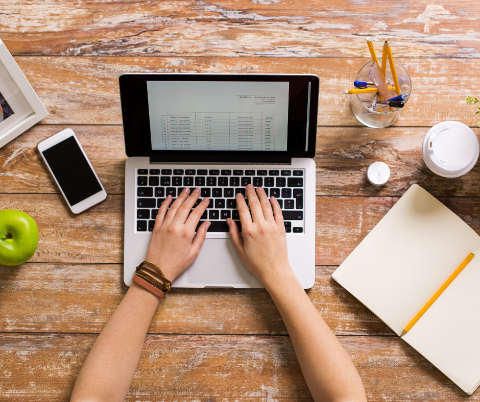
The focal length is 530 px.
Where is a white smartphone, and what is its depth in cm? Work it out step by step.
Location: (72, 171)
Edge pixels: (52, 135), (91, 206)
Size in the image = √((91 - 52)² + (206 - 135)²) = 81 px
Actual size ≈ 13.4 cm
Distance = focal length · actual size / size in the image = 530 · 13.4 / 81 = 87.7 cm
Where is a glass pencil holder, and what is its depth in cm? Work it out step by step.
Location: (367, 98)
Edge pixels: (362, 124), (401, 65)
Size in the image = √((401 - 362)² + (124 - 65)²) = 71 px
Actual size ≈ 11.4 cm
Distance = focal length · actual size / size in the image = 530 · 11.4 / 71 = 85.1 cm
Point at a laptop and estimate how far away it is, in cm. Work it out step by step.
Location: (220, 162)
Edge pixels: (157, 73), (309, 287)
Size in the image = √((309 - 157)² + (287 - 73)²) = 262 px
Actual size ≈ 41.9 cm
Distance = focal length · actual size / size in the image = 530 · 41.9 / 262 = 84.8 cm
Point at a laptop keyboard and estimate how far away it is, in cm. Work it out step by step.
Location: (219, 194)
Edge pixels: (136, 192), (303, 194)
Size in the image = √((303 - 136)² + (194 - 192)²) = 167 px
Actual size ≈ 27.1 cm
Distance = focal length · actual size / size in the image = 530 · 27.1 / 167 = 86.0 cm
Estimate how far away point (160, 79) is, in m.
0.80
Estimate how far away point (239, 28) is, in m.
0.91
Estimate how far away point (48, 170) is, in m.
0.90
